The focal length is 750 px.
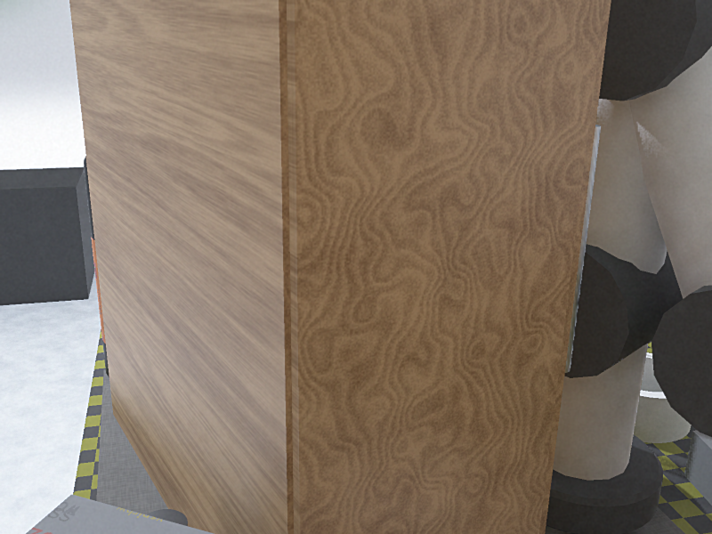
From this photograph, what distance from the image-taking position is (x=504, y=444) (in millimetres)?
451

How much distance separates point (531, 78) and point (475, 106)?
1.45 inches

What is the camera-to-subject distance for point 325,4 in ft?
1.003

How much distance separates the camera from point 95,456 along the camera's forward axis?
67.7 cm

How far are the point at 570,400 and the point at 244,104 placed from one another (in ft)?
1.198

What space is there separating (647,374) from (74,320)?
7.236 feet

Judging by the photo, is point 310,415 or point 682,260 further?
point 682,260

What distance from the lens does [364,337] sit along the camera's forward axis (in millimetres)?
369

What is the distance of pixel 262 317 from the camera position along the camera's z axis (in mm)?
371

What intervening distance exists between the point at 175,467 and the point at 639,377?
14.17 inches

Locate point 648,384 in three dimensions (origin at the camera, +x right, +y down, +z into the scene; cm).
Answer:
(30.3, 12.2, 78.3)

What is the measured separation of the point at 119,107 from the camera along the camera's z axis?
53.5cm

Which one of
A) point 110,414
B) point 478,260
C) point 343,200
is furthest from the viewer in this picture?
point 110,414

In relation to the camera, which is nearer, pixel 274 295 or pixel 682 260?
pixel 274 295

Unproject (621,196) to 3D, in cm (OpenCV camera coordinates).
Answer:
(18.2, -4.9, 51.8)

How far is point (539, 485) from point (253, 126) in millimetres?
296

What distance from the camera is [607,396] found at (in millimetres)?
572

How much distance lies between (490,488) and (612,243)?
19.4 cm

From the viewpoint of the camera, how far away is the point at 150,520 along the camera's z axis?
0.345 metres

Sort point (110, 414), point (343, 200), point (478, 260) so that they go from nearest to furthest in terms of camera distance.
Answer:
point (343, 200), point (478, 260), point (110, 414)

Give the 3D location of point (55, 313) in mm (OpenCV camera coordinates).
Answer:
(-1050, 163, 2638)

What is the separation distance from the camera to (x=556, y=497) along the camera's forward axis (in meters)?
0.581

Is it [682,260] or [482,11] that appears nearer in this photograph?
[482,11]
